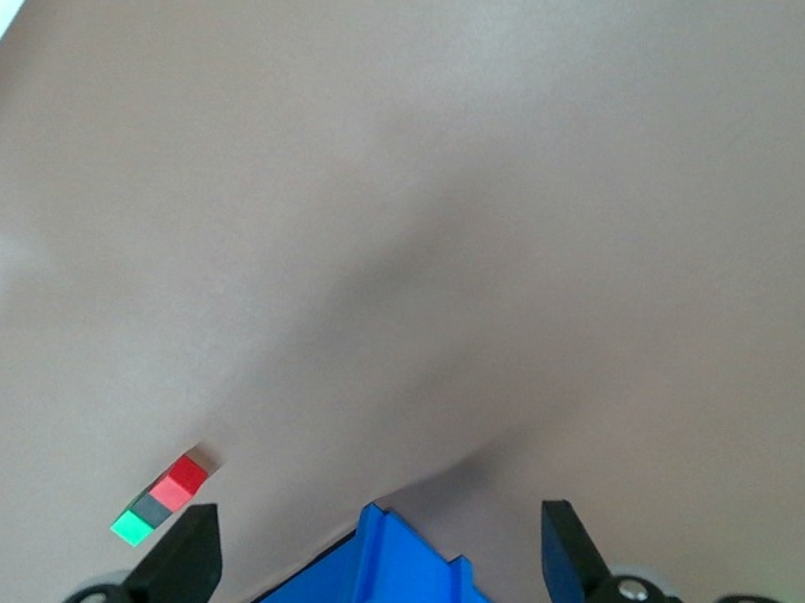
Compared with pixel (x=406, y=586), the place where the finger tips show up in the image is higher.
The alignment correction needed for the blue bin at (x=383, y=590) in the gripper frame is 2 centimeters to the left and 22 centimeters down.
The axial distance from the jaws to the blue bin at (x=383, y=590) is 29 centimeters.
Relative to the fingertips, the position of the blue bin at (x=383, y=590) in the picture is lower.
